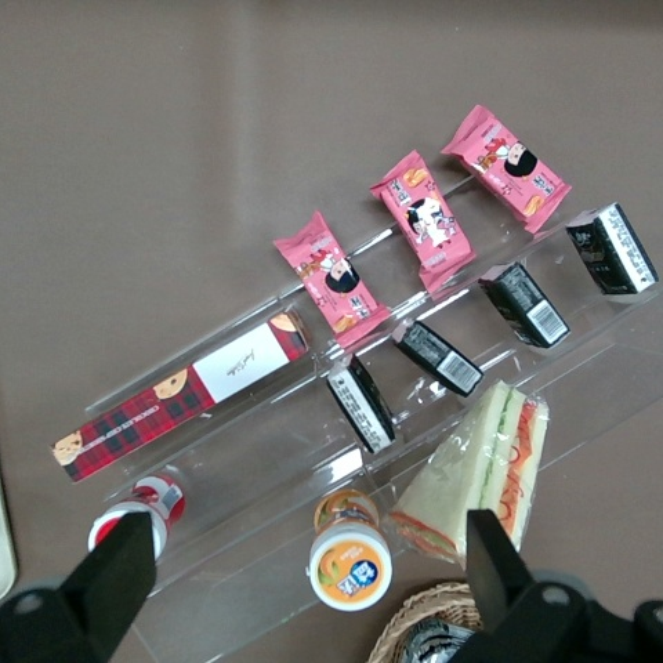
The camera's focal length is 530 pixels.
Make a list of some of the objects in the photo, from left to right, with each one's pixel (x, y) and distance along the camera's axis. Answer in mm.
1. white bottle: [160, 496]; 453 mm
2. red plaid cookie box: [185, 394]; 457 mm
3. pink snack packet: [314, 253]; 496 mm
4. small black box: [350, 383]; 427 mm
5. pink snack packet: [409, 191]; 494 mm
6. small black box: [423, 346]; 427 mm
7. wicker basket: [452, 602]; 550 mm
8. pink snack packet: [482, 144]; 497 mm
9. wrapped sandwich: [491, 459]; 370 mm
10. small black box: [511, 289]; 426 mm
11. small black box: [607, 243]; 431 mm

